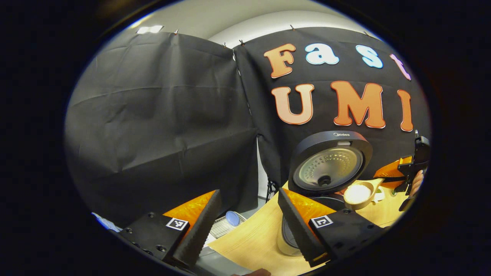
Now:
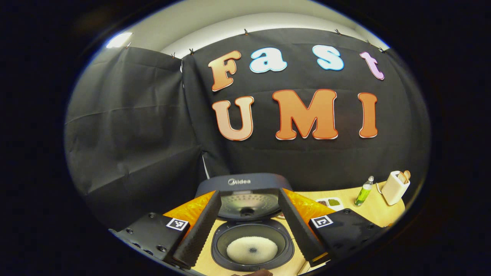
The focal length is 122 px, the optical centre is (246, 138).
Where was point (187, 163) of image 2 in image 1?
[243, 145]
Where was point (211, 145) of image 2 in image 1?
[266, 130]
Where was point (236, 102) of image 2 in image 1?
[297, 88]
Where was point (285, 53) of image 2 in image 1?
[335, 49]
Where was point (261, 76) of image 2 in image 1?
[317, 67]
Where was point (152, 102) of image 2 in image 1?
[213, 84]
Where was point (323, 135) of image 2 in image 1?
[374, 124]
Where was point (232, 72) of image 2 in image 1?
[290, 62]
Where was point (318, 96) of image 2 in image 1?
[368, 88]
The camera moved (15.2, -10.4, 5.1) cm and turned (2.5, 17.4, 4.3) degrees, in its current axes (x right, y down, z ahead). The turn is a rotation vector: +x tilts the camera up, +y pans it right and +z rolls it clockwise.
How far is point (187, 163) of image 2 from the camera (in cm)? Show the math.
Match in image 1: (243, 145)
Lens distortion: too large to triangulate
Depth ≈ 85.0 cm
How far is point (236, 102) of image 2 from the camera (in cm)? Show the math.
Match in image 1: (297, 88)
Lens distortion: too large to triangulate
Depth ≈ 76.2 cm
